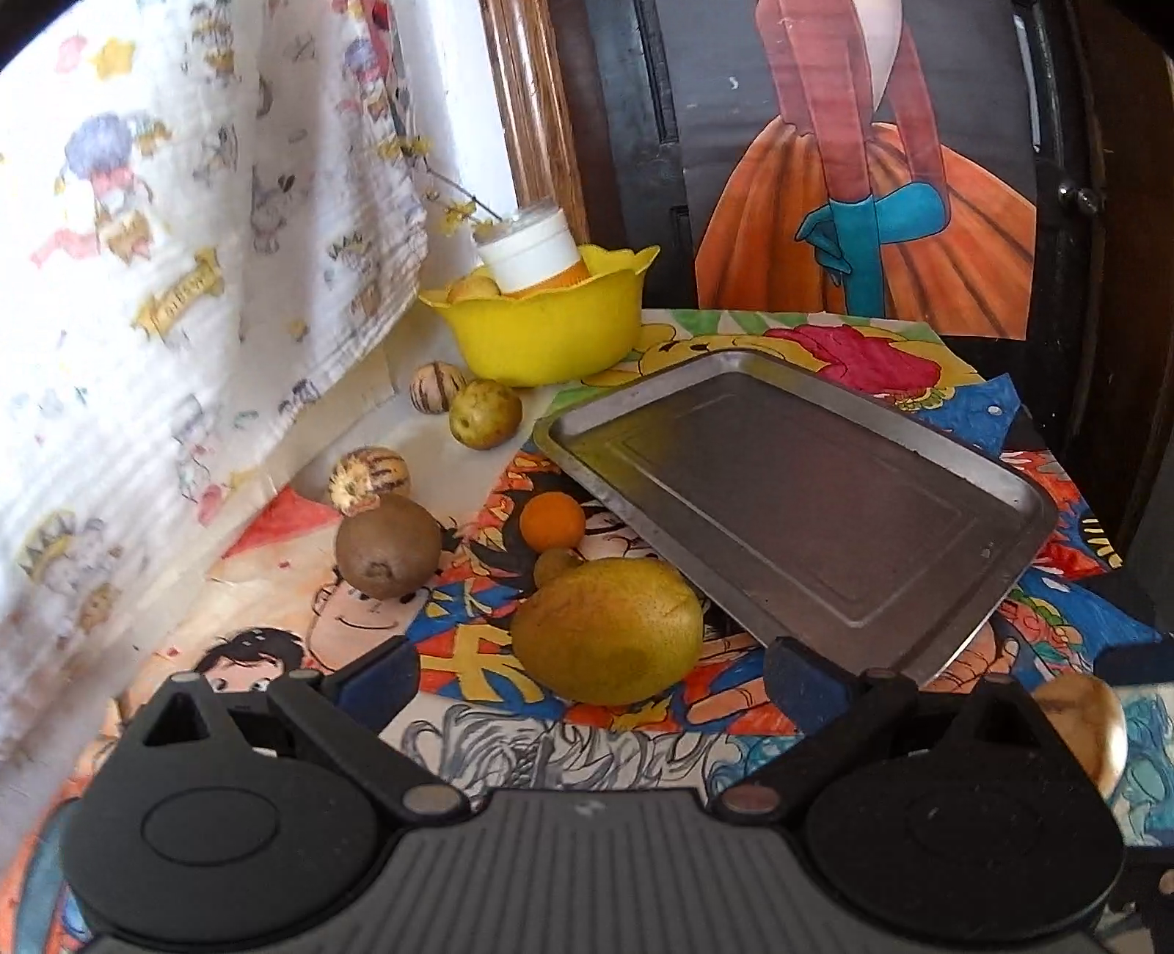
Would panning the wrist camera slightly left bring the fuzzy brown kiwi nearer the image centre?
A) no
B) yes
B
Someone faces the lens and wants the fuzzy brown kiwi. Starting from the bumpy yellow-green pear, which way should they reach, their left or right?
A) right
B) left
A
